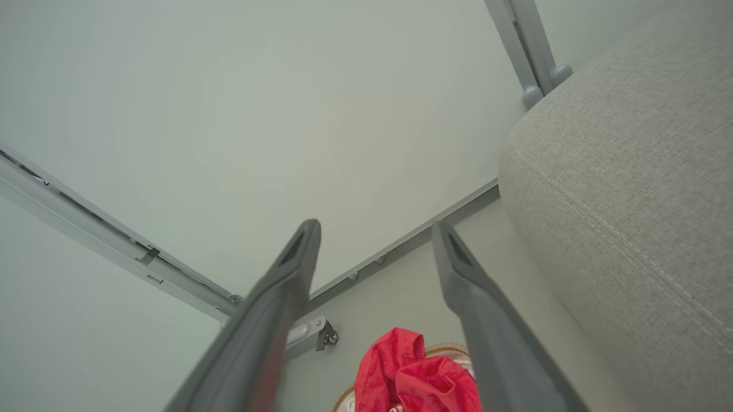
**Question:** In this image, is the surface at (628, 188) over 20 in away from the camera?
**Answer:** no

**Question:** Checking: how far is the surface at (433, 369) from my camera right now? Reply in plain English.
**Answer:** The surface at (433, 369) has a depth from the camera of 0.415 m.

